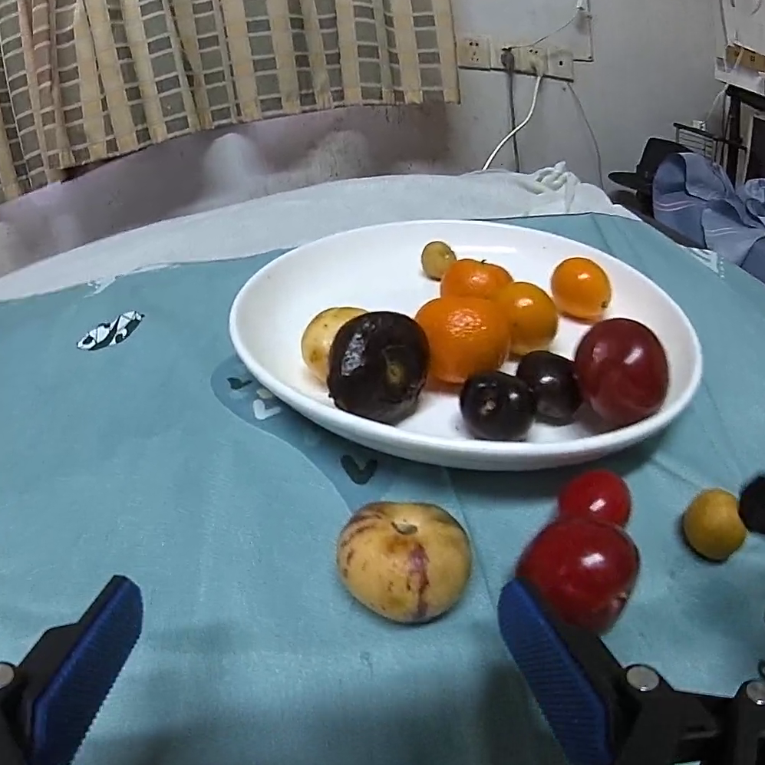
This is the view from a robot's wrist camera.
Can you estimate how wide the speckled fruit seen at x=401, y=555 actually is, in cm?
3.9
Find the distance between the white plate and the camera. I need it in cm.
31.1
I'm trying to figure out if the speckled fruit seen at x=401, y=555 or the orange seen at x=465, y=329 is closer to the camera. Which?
speckled fruit
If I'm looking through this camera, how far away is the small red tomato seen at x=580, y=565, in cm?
11.4
